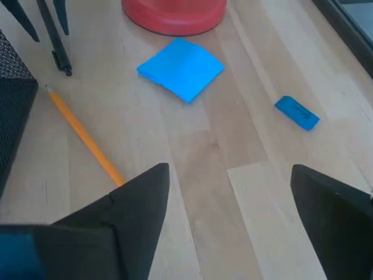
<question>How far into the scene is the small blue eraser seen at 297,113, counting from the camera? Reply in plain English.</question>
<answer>As far as I can tell, the small blue eraser seen at 297,113 is 28.1 centimeters from the camera.</answer>
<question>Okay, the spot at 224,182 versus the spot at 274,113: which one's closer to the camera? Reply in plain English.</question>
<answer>Looking at the spot at 224,182 and the spot at 274,113, what sits nearer the lens is the spot at 224,182.</answer>
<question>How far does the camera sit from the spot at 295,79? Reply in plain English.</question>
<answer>From the lens, the spot at 295,79 is about 31.4 centimeters away.</answer>
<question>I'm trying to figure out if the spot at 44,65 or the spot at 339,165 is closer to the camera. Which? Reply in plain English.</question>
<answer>Of the spot at 339,165 and the spot at 44,65, the one nearer the lens is the spot at 339,165.</answer>
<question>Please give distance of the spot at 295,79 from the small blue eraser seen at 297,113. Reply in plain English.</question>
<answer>The small blue eraser seen at 297,113 lies at a distance from the spot at 295,79 of about 5.8 centimeters.</answer>
